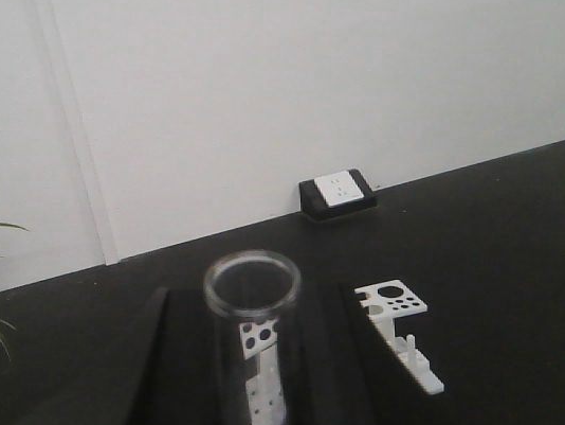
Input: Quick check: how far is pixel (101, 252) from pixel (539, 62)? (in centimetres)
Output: Roughly 112.6 cm.
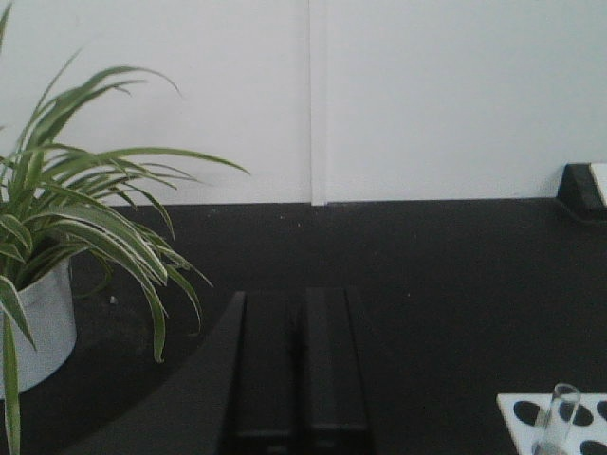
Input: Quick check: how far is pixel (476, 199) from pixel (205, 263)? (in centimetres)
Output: Roughly 49.6 cm.
